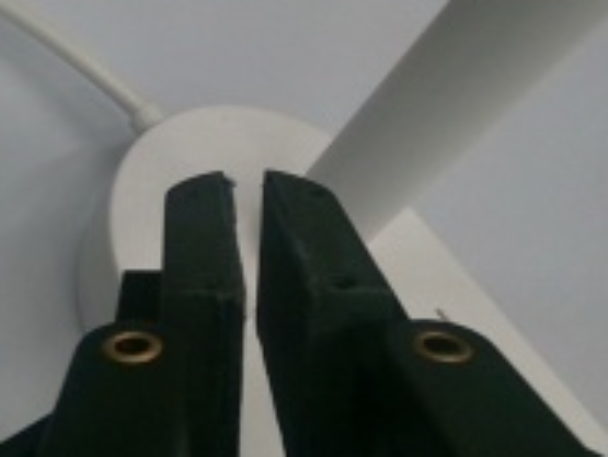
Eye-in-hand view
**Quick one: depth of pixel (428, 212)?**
0.276 m

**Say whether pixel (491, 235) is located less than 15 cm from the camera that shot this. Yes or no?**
No

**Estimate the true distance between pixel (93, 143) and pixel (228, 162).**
0.049 m

